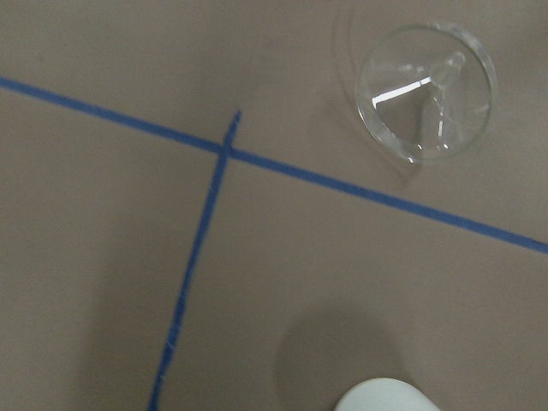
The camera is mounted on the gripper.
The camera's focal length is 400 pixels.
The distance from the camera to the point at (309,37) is 38.6 cm.
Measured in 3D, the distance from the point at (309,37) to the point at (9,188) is 31.8 cm.
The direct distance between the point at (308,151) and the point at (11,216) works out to 28.2 cm.
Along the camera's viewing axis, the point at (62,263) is 36.1 cm out.
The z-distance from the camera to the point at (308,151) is 37.4 cm.
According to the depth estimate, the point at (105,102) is 37.8 cm from the camera.
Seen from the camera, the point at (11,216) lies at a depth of 36.7 cm.
